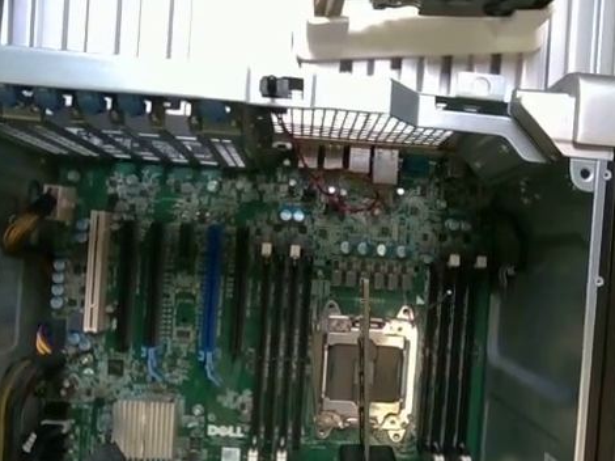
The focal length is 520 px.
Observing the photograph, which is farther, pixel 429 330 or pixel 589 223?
pixel 429 330

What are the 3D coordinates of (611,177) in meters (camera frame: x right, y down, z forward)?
(0.144, -0.025, 0.238)

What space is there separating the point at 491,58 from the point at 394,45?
0.264 ft

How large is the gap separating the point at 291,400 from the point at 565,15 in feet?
1.24

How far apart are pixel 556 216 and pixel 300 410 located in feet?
0.73

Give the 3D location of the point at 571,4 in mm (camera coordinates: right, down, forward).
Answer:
(215, -184, 421)

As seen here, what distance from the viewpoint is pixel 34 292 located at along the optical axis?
36.7cm

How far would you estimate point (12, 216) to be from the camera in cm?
33.4

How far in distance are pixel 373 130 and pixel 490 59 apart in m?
0.16

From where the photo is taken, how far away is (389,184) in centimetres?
36.1

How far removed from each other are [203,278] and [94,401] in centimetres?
12.0

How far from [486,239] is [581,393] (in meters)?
0.17

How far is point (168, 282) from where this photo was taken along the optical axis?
381 mm

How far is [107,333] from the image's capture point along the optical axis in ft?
1.24

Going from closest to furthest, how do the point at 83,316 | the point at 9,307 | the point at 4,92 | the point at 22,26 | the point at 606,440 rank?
the point at 606,440, the point at 4,92, the point at 9,307, the point at 83,316, the point at 22,26

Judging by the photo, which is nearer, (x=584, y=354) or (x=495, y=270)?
(x=584, y=354)

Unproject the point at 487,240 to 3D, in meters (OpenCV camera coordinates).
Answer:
(0.137, 0.008, 0.388)

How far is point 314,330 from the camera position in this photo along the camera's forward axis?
38.0 centimetres

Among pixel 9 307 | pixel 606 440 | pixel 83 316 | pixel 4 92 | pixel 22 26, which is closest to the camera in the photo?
pixel 606 440

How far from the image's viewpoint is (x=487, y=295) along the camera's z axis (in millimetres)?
384

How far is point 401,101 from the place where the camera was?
9.58 inches

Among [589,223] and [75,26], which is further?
[75,26]

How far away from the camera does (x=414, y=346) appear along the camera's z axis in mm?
381
